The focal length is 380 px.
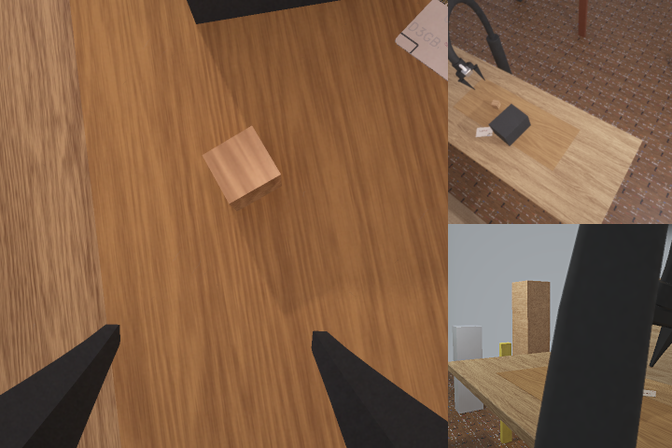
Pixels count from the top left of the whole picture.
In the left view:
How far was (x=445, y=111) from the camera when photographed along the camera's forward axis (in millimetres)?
245

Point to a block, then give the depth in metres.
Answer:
(244, 169), 0.227 metres

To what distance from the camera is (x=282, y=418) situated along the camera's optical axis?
24.3 cm

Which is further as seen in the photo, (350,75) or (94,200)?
(94,200)

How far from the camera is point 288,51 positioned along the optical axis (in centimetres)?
26.6

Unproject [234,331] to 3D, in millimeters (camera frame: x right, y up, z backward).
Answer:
(7, -72, -253)

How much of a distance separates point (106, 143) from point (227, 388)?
0.195 m

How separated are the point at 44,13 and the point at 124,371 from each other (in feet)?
0.952

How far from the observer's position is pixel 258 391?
0.811ft

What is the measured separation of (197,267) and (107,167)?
102mm

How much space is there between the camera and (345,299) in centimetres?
24.4

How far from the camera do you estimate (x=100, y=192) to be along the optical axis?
0.918ft

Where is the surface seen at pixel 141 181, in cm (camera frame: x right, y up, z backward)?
(-6.1, 3.1, -27.5)

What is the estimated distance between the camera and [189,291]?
0.857 ft

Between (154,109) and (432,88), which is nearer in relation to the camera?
(432,88)

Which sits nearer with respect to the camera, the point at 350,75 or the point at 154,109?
the point at 350,75

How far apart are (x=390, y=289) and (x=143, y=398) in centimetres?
18.0

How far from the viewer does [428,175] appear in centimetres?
24.3
